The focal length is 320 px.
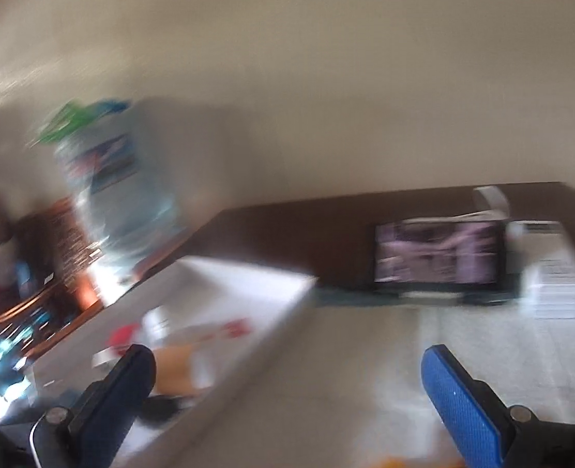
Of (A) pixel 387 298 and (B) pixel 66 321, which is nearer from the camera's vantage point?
(A) pixel 387 298

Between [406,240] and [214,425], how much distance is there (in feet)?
0.856

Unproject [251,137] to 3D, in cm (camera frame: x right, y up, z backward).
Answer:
(-9.1, 24.0, -77.0)

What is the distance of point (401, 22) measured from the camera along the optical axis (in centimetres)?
52.5

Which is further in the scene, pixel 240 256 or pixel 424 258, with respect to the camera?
pixel 240 256

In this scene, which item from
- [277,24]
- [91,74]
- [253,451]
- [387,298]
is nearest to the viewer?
[253,451]

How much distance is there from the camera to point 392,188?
0.695m

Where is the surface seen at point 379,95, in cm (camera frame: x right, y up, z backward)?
(19.5, 29.7, -61.7)

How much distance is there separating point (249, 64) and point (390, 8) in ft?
1.156

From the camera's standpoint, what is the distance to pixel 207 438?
0.714ft

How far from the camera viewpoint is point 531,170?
0.543 meters

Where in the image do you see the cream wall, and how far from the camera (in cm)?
(343,57), 60.5 cm

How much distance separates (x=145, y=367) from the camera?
9.6 centimetres

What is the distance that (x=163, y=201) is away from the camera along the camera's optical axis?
856 mm

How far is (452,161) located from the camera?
0.615 meters

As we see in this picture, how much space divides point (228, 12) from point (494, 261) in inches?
30.07

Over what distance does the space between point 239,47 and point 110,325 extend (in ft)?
2.159

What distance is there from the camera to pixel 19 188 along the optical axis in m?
1.401
